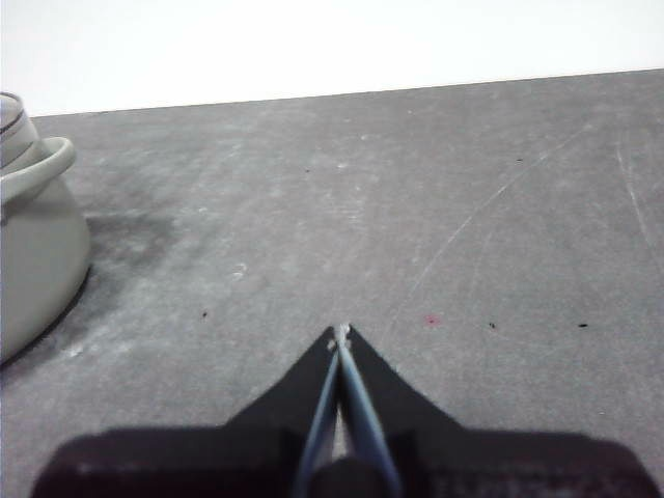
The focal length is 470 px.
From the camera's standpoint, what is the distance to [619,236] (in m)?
0.354

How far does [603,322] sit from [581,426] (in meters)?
0.080

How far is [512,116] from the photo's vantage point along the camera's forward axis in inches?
22.95

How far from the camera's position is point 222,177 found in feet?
1.740

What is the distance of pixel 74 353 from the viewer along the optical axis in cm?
31.7

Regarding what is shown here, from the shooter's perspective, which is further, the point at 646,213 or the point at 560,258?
the point at 646,213

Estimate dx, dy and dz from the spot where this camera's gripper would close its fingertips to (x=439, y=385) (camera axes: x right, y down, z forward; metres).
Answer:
(0.056, 0.051, 0.128)

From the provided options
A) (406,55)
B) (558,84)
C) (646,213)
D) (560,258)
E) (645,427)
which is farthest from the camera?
(406,55)

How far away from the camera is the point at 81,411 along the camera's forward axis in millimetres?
275

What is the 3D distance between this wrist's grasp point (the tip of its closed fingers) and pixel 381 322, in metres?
0.178

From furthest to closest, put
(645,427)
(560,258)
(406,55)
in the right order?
1. (406,55)
2. (560,258)
3. (645,427)

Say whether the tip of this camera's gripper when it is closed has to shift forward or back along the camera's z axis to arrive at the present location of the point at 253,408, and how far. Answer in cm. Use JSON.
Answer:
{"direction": "back", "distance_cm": 4.9}

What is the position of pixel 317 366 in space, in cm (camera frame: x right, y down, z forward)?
(-0.5, 2.6, 10.1)

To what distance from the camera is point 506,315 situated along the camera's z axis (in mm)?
299

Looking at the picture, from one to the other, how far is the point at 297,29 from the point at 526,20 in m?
0.335

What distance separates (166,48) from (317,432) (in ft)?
2.666

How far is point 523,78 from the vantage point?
71.0 centimetres

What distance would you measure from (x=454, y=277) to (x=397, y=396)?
25.9 centimetres

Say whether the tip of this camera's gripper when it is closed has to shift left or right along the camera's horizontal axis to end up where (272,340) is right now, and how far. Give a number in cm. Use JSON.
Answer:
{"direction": "left", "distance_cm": 4.4}

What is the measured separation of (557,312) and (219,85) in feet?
2.201

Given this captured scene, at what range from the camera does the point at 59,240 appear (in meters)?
0.321

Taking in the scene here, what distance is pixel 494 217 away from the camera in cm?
39.7

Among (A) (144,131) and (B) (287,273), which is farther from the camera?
(A) (144,131)

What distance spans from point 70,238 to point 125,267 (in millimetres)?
67

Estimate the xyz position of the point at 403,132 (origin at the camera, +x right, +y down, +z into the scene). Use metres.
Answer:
(0.079, -0.145, 0.585)

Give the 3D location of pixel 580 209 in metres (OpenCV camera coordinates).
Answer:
(0.200, -0.032, 0.391)
